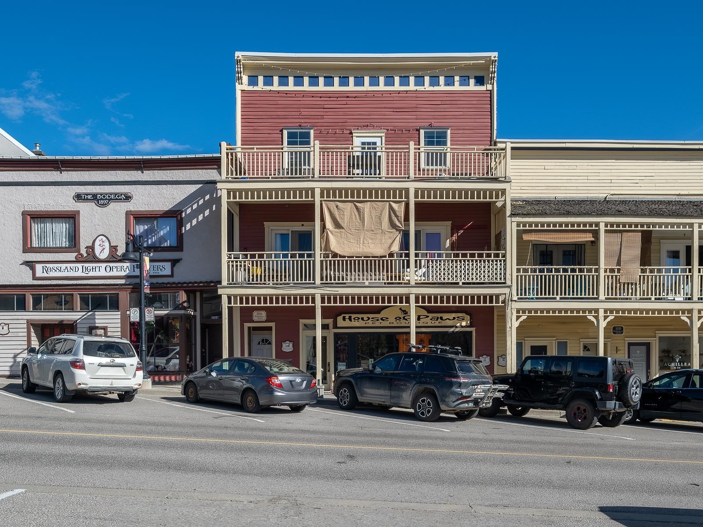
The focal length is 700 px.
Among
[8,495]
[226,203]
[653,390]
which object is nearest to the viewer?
[8,495]

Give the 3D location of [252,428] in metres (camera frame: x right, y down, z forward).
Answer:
(-1.96, 3.27, 13.84)

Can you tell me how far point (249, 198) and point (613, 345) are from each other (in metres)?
13.6

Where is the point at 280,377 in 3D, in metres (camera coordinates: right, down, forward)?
(-1.62, 2.61, 16.05)

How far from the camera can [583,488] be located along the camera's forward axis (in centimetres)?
919

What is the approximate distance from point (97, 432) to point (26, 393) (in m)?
6.89

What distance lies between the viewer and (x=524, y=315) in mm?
22031

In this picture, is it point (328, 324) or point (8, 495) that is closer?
point (8, 495)

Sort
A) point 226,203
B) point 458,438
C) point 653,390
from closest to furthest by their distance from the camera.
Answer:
point 458,438, point 653,390, point 226,203

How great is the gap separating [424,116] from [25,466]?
1851 cm

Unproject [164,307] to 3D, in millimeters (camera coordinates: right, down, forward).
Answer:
(-6181, 1445, 23172)

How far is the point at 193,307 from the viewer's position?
2338 cm

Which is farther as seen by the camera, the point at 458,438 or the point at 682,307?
the point at 682,307

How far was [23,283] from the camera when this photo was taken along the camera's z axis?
2319 cm

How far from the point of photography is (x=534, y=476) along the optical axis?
9852 mm

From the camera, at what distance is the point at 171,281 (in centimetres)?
2320

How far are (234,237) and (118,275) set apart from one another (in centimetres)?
400

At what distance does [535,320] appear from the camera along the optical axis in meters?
24.2

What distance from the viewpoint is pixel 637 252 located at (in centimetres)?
2241

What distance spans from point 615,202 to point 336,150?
944 centimetres

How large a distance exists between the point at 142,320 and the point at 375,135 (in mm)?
10300

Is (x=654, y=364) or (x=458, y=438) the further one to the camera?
(x=654, y=364)

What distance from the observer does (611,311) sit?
73.0 ft
